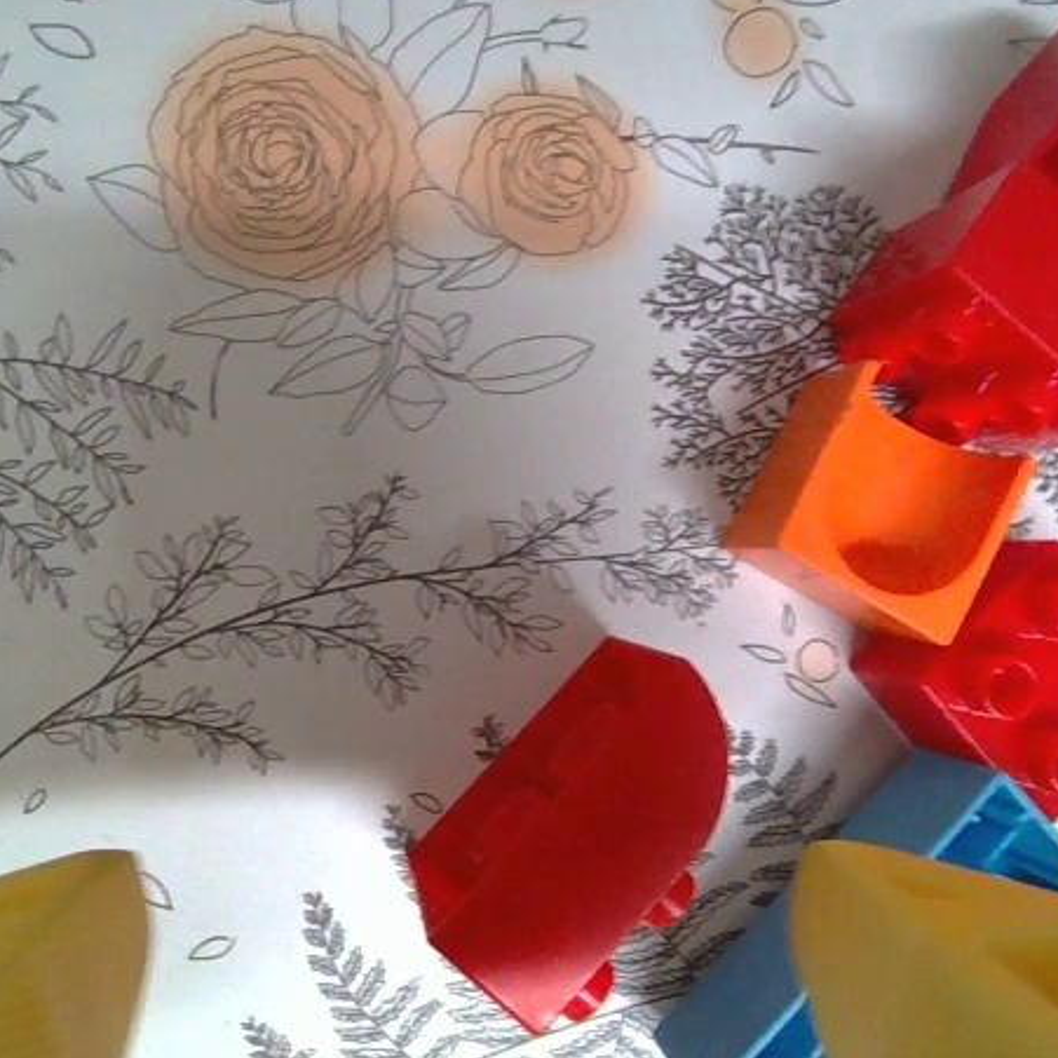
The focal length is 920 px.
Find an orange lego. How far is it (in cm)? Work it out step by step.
Position in the image: (880, 507)
Edge pixels: (774, 443), (991, 561)
Size in the image = √((991 - 774)² + (561 - 443)²) = 247 px
Actual size ≈ 3.6 cm
Depth = focal length · actual size / size in the image = 920 · 3.6 / 247 = 13.4 cm
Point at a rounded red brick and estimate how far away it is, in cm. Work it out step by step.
Position in the image: (568, 819)
Edge pixels: (461, 973), (714, 698)
Size in the image = √((714 - 461)² + (973 - 698)²) = 374 px
Actual size ≈ 4.5 cm
Depth = focal length · actual size / size in the image = 920 · 4.5 / 374 = 11.1 cm
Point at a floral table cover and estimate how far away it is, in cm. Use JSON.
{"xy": [167, 578], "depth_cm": 13.7}
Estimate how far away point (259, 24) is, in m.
0.138
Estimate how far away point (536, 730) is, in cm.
13.9
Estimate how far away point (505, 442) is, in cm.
14.4
